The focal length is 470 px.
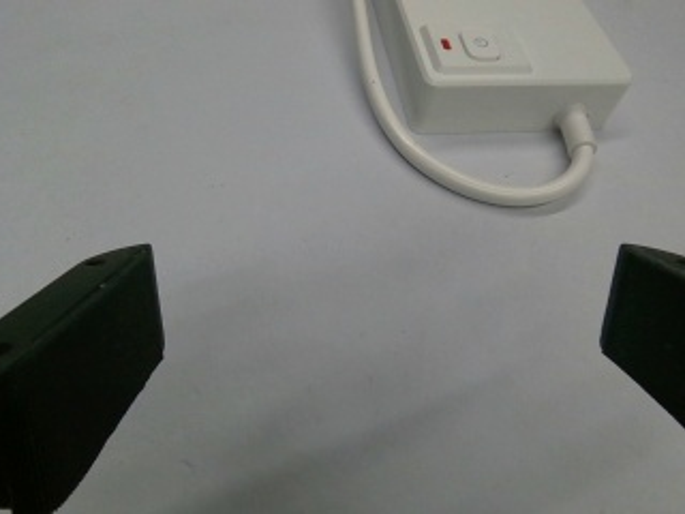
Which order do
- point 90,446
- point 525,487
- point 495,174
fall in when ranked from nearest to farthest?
point 90,446
point 525,487
point 495,174

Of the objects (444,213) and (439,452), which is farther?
(444,213)

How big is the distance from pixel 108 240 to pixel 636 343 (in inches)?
5.79

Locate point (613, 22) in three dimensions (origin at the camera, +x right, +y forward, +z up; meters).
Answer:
(0.140, 0.235, 0.121)

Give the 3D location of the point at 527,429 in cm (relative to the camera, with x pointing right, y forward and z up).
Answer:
(5.3, 13.0, -4.9)

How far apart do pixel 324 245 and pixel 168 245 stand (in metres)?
0.051

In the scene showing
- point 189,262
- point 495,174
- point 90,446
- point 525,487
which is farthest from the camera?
point 495,174

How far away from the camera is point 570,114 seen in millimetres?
183

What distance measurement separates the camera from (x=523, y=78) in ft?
0.567

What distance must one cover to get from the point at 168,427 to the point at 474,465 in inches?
3.25

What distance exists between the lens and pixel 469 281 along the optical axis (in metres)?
0.153

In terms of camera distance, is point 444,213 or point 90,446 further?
point 444,213

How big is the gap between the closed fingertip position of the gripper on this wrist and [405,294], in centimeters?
4.0

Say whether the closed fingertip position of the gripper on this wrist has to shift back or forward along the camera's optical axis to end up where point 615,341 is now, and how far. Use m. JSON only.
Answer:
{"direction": "back", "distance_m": 0.021}

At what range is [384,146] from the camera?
0.181m

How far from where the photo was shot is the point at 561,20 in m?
0.189

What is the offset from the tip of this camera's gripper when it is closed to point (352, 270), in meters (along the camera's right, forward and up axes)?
(-0.009, 0.040, -0.002)

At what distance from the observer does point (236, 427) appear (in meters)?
0.125

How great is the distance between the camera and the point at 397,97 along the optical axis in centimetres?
19.5

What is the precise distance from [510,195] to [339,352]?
85 mm

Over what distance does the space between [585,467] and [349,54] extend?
182mm

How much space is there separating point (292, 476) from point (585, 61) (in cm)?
18.3

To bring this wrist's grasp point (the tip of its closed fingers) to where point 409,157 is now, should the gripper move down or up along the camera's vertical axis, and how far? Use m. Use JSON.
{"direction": "up", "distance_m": 0.040}

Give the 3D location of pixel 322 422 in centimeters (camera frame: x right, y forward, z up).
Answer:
(-0.6, 12.7, -4.5)

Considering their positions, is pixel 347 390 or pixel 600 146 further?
pixel 600 146

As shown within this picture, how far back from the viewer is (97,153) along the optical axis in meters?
0.168

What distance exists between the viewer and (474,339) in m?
0.143
